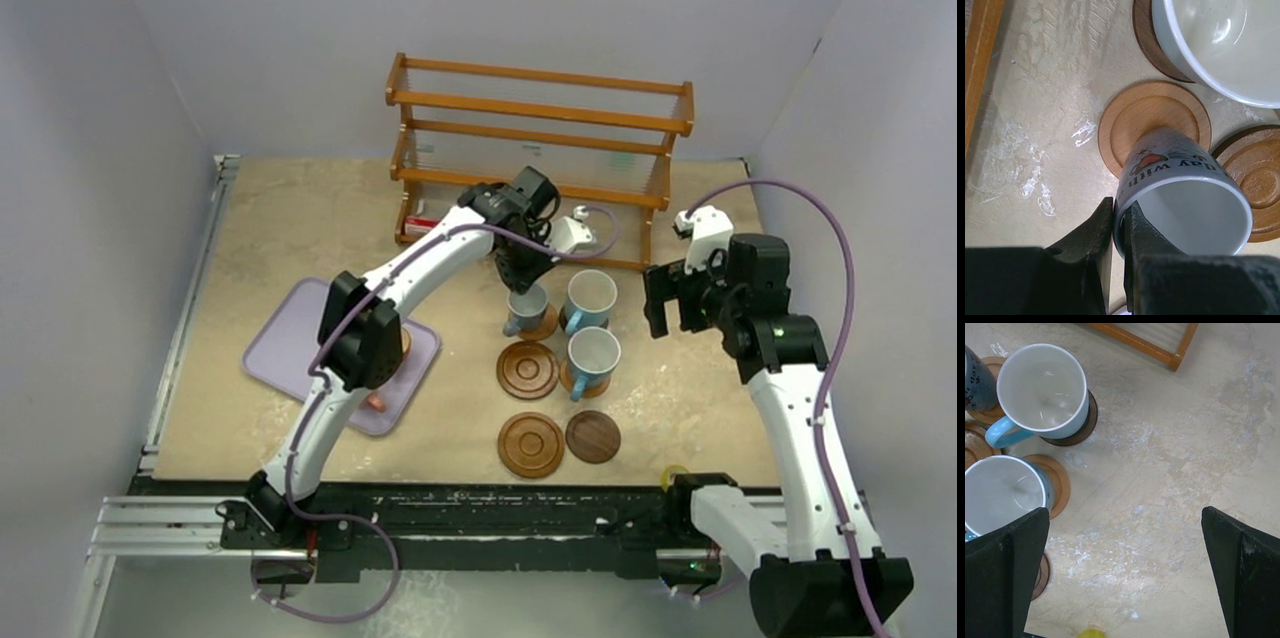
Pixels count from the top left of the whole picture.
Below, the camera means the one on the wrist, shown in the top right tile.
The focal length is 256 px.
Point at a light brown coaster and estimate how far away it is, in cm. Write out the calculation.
Location: (1138, 121)
Edges: (1098, 139), (1203, 106)
Apparent span = √((1203 - 1098)² + (139 - 106)²) = 110 px
Physical span ≈ 8.4 cm
Depth = focal length × physical span / apparent span = 256 × 8.4 / 110 = 19.5 cm
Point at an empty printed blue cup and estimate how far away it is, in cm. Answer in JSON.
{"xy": [1184, 190], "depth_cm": 17.7}
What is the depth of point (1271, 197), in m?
0.22
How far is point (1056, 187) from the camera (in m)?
0.22
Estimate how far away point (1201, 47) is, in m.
0.17
